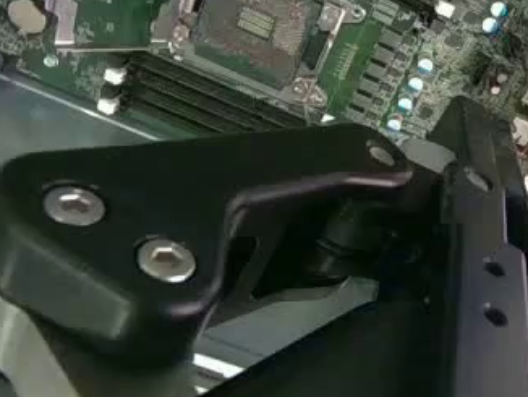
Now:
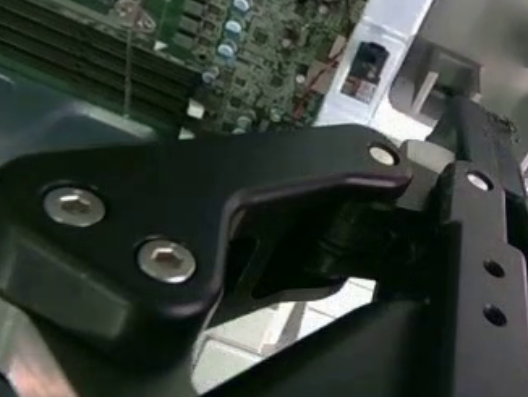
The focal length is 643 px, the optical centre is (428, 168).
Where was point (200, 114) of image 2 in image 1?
hidden
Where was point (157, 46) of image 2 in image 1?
[325, 118]
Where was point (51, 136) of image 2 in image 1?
hidden
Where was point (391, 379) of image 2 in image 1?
on the gripper
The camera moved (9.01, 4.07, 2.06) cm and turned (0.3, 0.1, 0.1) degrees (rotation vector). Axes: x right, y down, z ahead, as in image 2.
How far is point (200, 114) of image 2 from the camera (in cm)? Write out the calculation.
Same point in image 1: hidden, so can't triangulate
Estimated depth ~ 35.8 cm
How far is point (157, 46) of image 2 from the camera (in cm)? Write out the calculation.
Same point in image 1: (325, 118)
Lens distortion: small
Without the rotation = (325, 118) rotated by (-0.3, -0.1, -0.1) degrees = (324, 122)
Parallax in x = 324 - 157 = 167 px
Pixels from centre = 324 - 428 = -104 px
Depth = (focal length * move right - pixels from centre * move ahead) / parallax = (643 * 9.01 - (-104) * 2.06) / 167 = (5793.43 - (-214.24)) / 167 = 6007.67 / 167 = 36.0 cm
